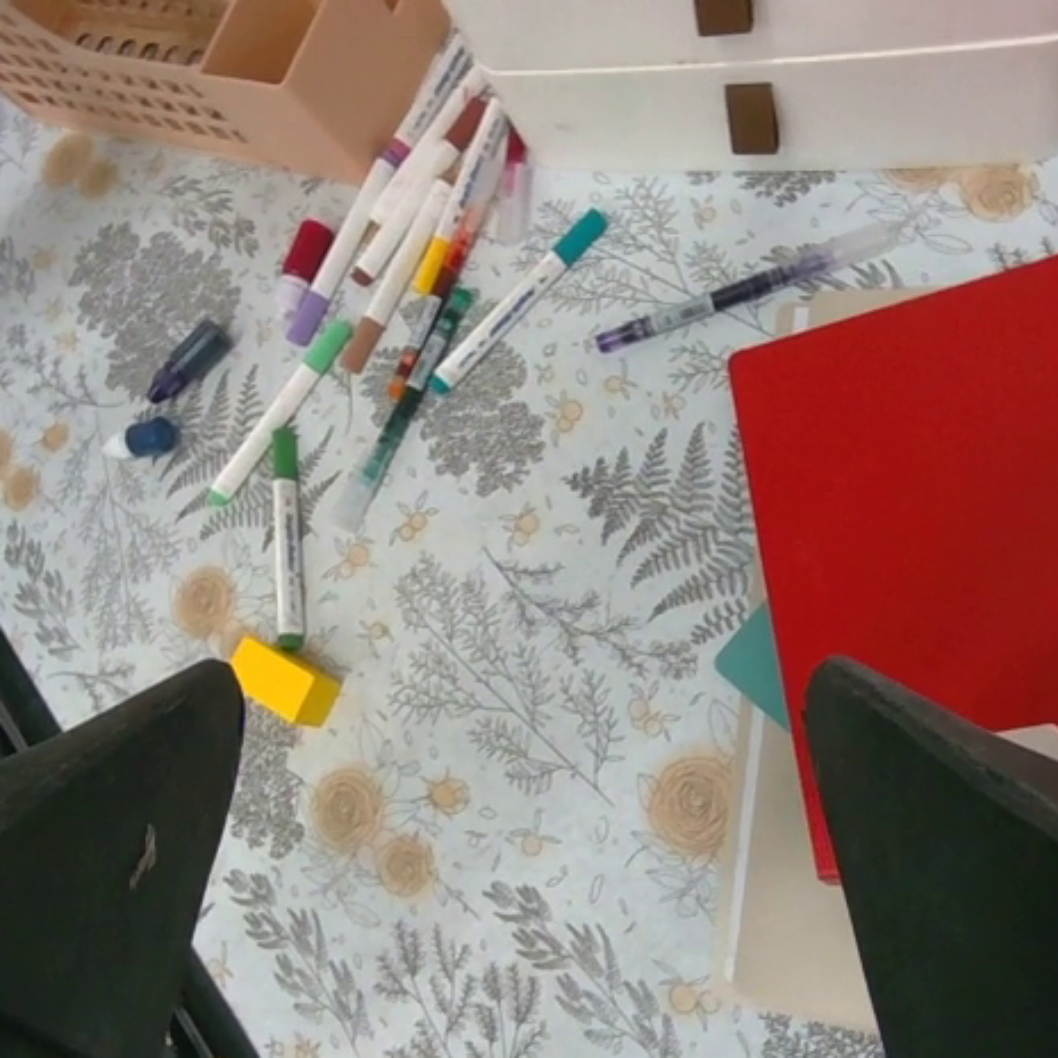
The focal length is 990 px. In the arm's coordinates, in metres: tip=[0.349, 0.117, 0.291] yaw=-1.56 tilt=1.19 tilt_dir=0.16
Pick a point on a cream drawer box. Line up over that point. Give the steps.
Cream drawer box: at (977, 103)
Spot straight below the gripper: (788, 785)
Gap right in the image: about 0.105 m
Gap up in the image: about 0.267 m
Image right, in the arm's axes = (cos(yaw), sin(yaw)) = (cos(-1.56), sin(-1.56)) = (0.011, -1.000)
Image up, in the arm's axes = (-sin(yaw), cos(yaw)) = (1.000, 0.011)
Move = gap right * image right + gap up * image up = 0.105 * (0.011, -1.000) + 0.267 * (1.000, 0.011) = (0.268, -0.102) m
Target = tip + move = (0.349, 0.117) + (0.268, -0.102) = (0.617, 0.015) m
Length of the move = sqrt(0.268^2 + (-0.102)^2) = 0.287 m
Already lined up (within 0.02 m)? 0.287 >= 0.02, so no
